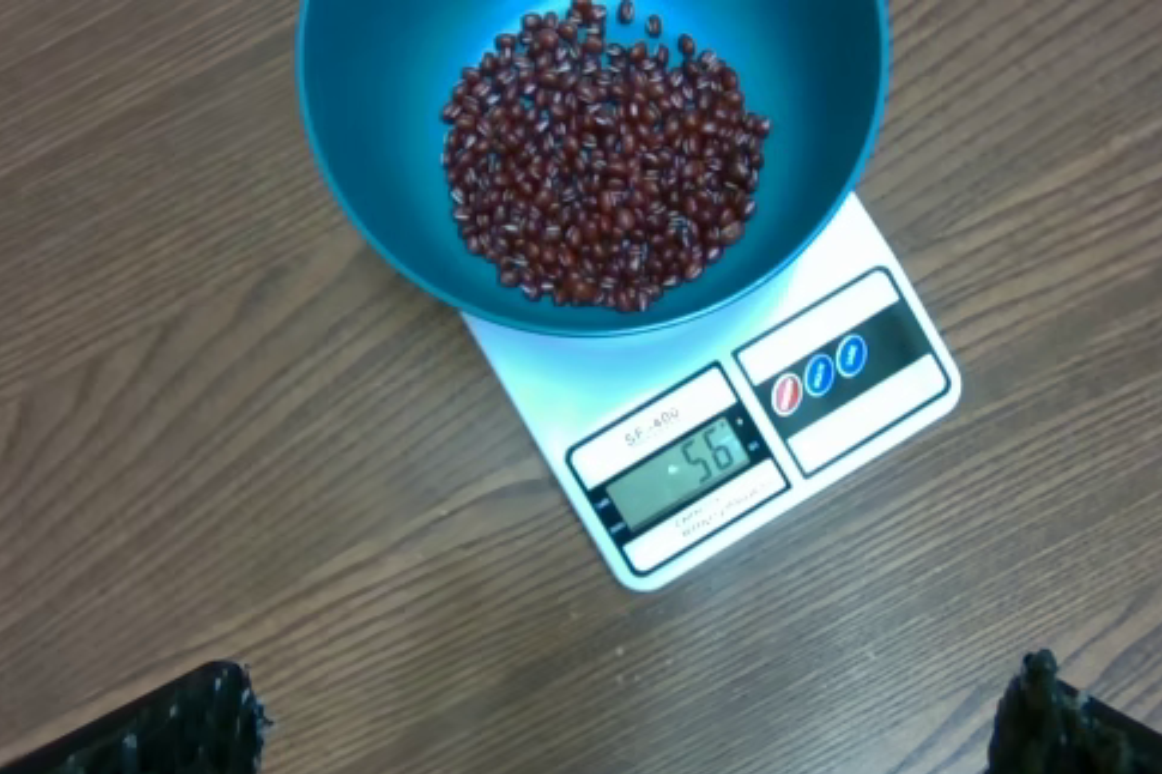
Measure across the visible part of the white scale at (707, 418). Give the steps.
True span ~ 15.1 cm
Edges: (549, 460), (895, 260)
Span in the image = sqrt((895 - 549)**2 + (460 - 260)**2) = 400 px
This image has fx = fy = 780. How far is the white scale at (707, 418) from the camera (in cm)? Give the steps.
Distance = focal length * true span / span in the image = 780 * 15.1 / 400 = 29.4 cm
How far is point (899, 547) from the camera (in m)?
0.31
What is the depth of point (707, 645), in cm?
30.3
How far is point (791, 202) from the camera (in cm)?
25.6
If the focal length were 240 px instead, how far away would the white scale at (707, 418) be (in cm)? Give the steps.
Distance = focal length * true span / span in the image = 240 * 15.1 / 400 = 9.1 cm
